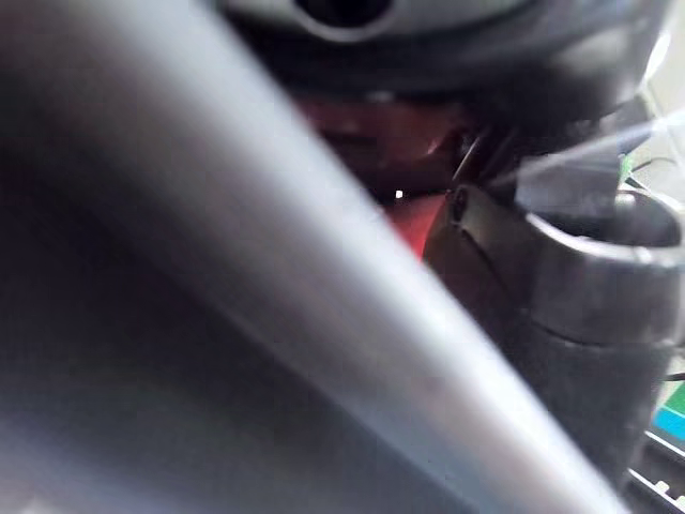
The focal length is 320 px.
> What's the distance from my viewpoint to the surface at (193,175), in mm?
98 millimeters
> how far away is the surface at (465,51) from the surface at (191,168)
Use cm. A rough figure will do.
8 centimeters
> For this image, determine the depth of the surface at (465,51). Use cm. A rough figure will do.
8 centimeters
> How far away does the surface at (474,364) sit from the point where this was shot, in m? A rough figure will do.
0.12 meters
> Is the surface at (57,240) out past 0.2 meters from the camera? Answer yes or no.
No
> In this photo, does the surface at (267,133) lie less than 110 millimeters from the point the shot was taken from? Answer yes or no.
Yes
